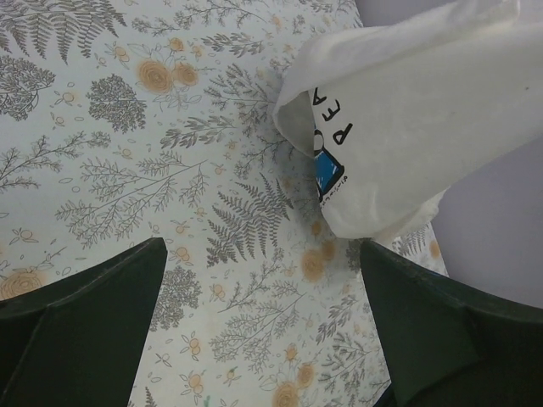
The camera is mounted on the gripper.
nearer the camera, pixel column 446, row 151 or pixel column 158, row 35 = pixel column 446, row 151
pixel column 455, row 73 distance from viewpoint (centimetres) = 29.3
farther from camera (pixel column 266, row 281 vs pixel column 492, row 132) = pixel column 266, row 281
